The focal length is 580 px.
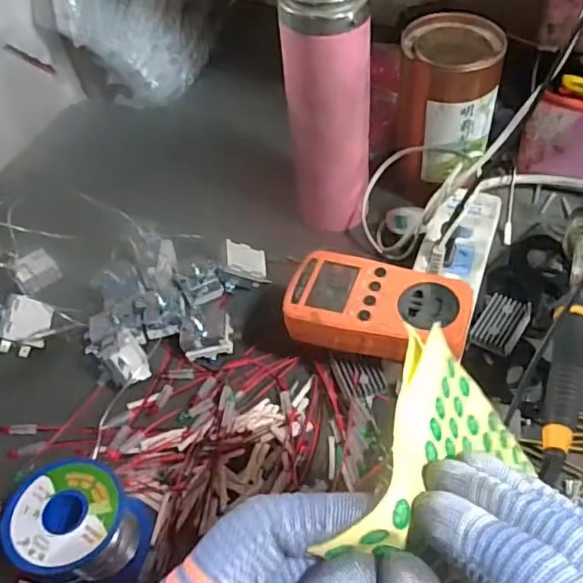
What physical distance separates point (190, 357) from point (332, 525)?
30.6 centimetres

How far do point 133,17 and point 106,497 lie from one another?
1.673ft

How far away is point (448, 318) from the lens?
38.4 cm

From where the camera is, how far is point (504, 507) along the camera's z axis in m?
0.174

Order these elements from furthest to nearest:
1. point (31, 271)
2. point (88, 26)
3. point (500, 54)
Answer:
point (88, 26) > point (31, 271) > point (500, 54)

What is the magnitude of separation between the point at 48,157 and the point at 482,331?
0.490m

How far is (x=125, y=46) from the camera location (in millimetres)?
653

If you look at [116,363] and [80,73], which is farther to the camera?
[80,73]

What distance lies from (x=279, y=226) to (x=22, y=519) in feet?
1.095

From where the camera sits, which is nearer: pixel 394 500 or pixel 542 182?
pixel 394 500

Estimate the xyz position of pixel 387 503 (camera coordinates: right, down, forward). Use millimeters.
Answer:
(30, 66, 174)

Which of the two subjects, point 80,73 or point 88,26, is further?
point 80,73

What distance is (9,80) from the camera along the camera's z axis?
637 mm

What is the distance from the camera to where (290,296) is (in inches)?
16.37

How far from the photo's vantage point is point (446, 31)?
0.499 meters

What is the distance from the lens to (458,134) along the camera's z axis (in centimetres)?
49.5

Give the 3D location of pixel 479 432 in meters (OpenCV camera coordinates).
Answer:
(0.083, 0.062, 0.245)

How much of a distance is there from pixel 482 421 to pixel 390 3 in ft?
2.108

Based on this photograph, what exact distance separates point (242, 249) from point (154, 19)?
322 millimetres

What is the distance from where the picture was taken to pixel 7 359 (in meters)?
0.487

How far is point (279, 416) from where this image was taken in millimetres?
424

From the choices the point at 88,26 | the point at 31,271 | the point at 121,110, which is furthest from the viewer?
the point at 121,110

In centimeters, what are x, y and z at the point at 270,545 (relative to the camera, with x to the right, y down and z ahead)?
(-0.6, 7.5, 16.8)
